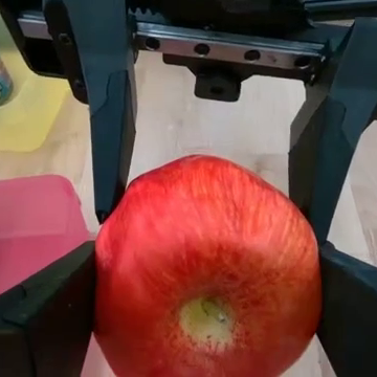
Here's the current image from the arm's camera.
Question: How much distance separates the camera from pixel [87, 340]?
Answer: The depth is 87 mm.

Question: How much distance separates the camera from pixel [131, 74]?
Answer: The depth is 111 mm.

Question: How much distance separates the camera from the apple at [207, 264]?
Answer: The depth is 78 mm.

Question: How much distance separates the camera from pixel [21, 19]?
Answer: The depth is 114 mm.

